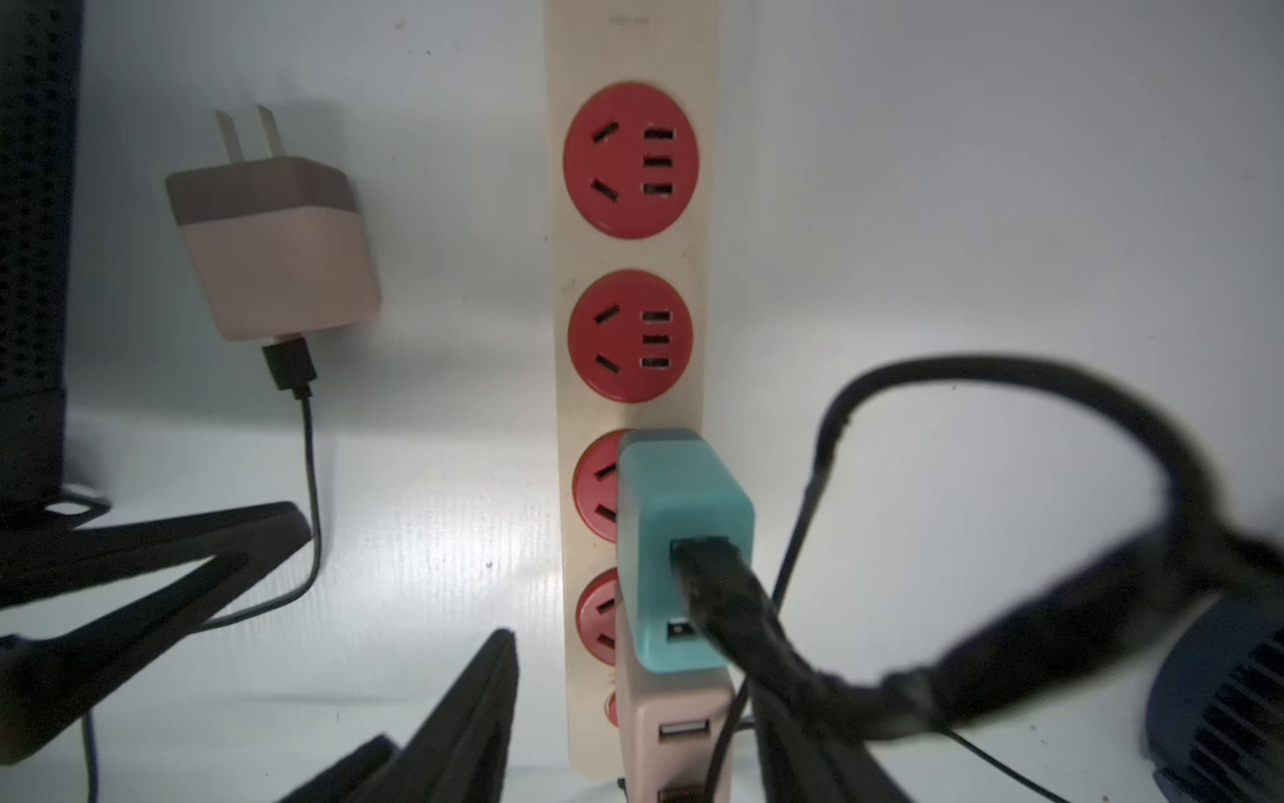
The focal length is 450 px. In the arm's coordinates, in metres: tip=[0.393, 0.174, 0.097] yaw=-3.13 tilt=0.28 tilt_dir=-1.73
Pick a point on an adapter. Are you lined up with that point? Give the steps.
Adapter: pixel (265, 215)
Where the gripper would land: (633, 635)
Error right in the picture ≈ -0.102 m
Error up in the picture ≈ 0.090 m
Picture right, in the arm's axes = (cos(yaw), sin(yaw)) = (cos(-3.13), sin(-3.13)) = (-1.000, -0.012)
Picture up, in the arm's axes = (-sin(yaw), cos(yaw)) = (0.012, -1.000)
Move = error right * picture right + error up * picture up = -0.102 * (-1.000, -0.012) + 0.090 * (0.012, -1.000) = (0.103, -0.089) m
Target = tip + move = (0.393, 0.174) + (0.103, -0.089) = (0.496, 0.085) m
Length of the move = sqrt(0.103^2 + (-0.089)^2) = 0.136 m
Lined up (within 0.02 m)? 0.136 >= 0.02, so no
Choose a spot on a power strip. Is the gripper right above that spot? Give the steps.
Power strip: pixel (630, 54)
Where the gripper would land: (633, 635)
Error right in the picture ≈ 0.001 m
Error up in the picture ≈ 0.128 m
Picture right, in the arm's axes = (cos(yaw), sin(yaw)) = (cos(-3.13), sin(-3.13)) = (-1.000, -0.012)
Picture up, in the arm's axes = (-sin(yaw), cos(yaw)) = (0.012, -1.000)
Move = error right * picture right + error up * picture up = 0.001 * (-1.000, -0.012) + 0.128 * (0.012, -1.000) = (0.001, -0.128) m
Target = tip + move = (0.393, 0.174) + (0.001, -0.128) = (0.394, 0.046) m
Length of the move = sqrt(0.001^2 + (-0.128)^2) = 0.128 m
Lined up (within 0.02 m)? 0.128 >= 0.02, so no
